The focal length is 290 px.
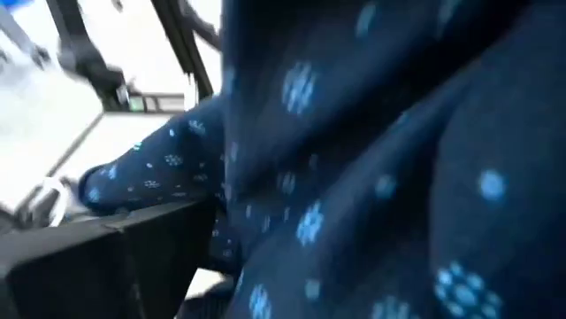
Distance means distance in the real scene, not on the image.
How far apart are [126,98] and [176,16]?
29.2 cm

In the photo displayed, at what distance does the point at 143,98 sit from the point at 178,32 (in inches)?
9.98

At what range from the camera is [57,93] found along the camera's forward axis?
7.611ft

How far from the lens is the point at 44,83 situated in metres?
2.440

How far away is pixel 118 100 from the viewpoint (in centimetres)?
65.5

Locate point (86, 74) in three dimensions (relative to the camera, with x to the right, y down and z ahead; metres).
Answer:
(-0.405, -0.176, 0.583)

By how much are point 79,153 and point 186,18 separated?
1.765m

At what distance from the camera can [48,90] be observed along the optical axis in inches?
93.14

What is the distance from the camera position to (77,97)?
224.5 cm

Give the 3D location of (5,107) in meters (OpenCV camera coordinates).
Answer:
(-2.198, -0.419, 2.249)

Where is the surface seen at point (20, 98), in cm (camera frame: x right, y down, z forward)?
(-215.3, -50.6, 232.6)

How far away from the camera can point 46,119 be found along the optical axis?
212.4cm

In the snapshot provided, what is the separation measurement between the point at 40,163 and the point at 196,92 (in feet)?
6.187

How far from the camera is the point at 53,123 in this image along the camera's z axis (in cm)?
207.4

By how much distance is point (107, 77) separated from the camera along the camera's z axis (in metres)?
0.609

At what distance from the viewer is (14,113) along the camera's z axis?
7.207 feet
